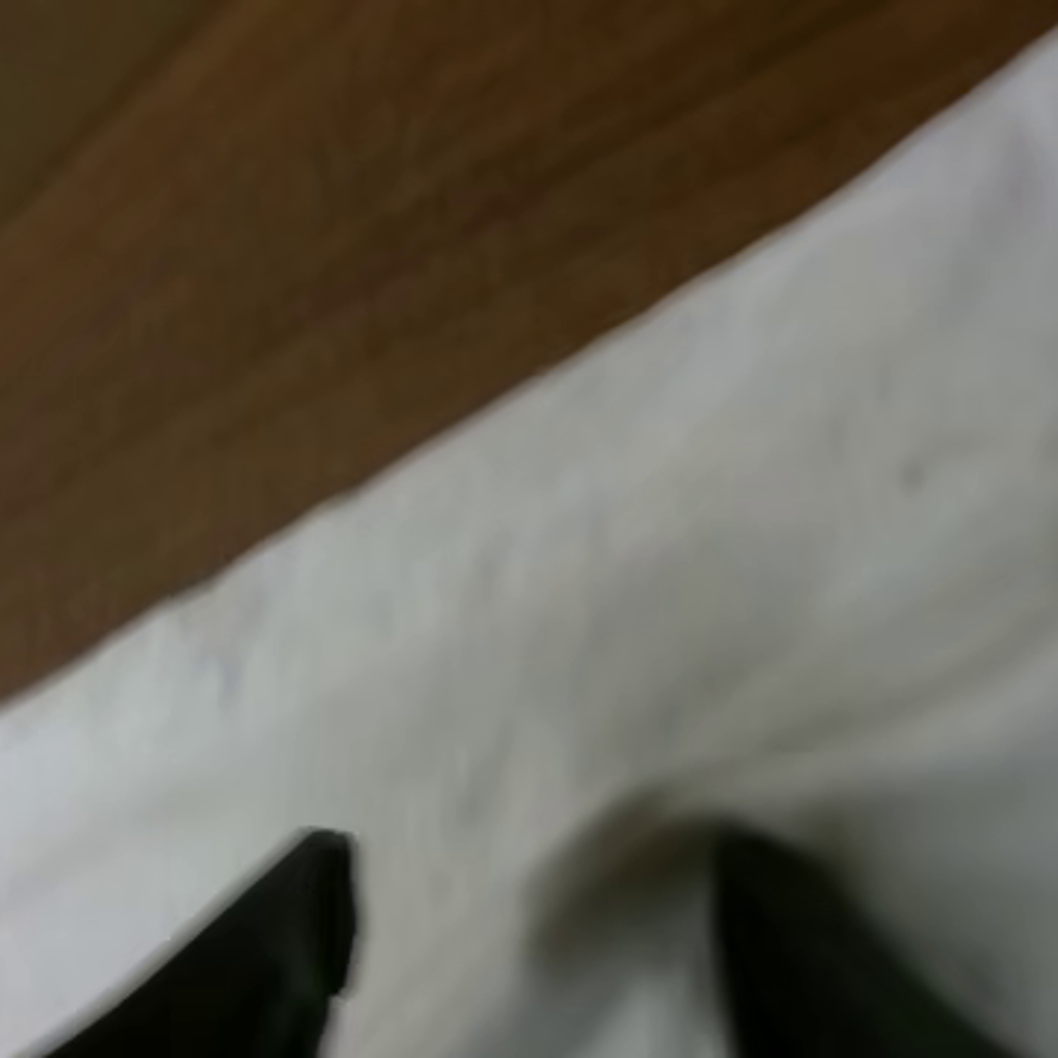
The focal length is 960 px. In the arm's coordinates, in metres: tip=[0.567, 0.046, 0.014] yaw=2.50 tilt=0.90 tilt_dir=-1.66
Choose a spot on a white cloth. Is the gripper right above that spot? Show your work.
White cloth: pixel (953, 568)
Spot straight below the gripper: (634, 868)
Error right in the image ~ 0.039 m
Error up in the image ~ 0.030 m
Image right, in the arm's axes = (cos(yaw), sin(yaw)) = (cos(2.50), sin(2.50)) = (-0.801, 0.598)
Image up, in the arm's axes = (-sin(yaw), cos(yaw)) = (-0.598, -0.801)
Move = error right * image right + error up * image up = 0.039 * (-0.801, 0.598) + 0.030 * (-0.598, -0.801) = (-0.049, -0.001) m
New position = tip + move = (0.567, 0.046) + (-0.049, -0.001) = (0.518, 0.045) m
Length of the move = sqrt((-0.049)**2 + (-0.001)**2) = 0.049 m
Lined up (within 0.02 m)? 0.049 >= 0.02, so no
